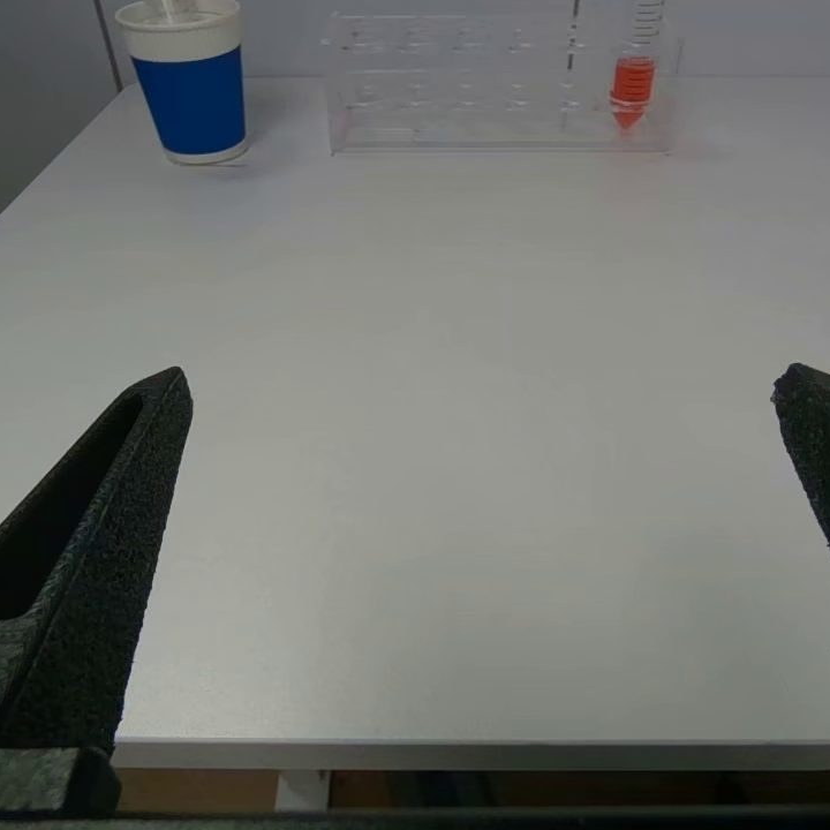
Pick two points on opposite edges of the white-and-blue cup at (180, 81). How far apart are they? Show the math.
Real span: about 6.5 cm
Endpoints: (141, 84), (242, 78)
Apparent span = sqrt((242 - 141)^2 + (84 - 78)^2) = 101 px
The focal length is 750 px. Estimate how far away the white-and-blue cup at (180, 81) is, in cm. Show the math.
Distance = focal length * real span / apparent span = 750 * 6.5 / 101 = 48.3 cm
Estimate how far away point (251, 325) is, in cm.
36.4
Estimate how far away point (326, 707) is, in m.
0.22
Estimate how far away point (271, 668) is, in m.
0.23
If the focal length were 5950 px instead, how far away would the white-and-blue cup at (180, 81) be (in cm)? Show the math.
Distance = focal length * real span / apparent span = 5950 * 6.5 / 101 = 382.9 cm
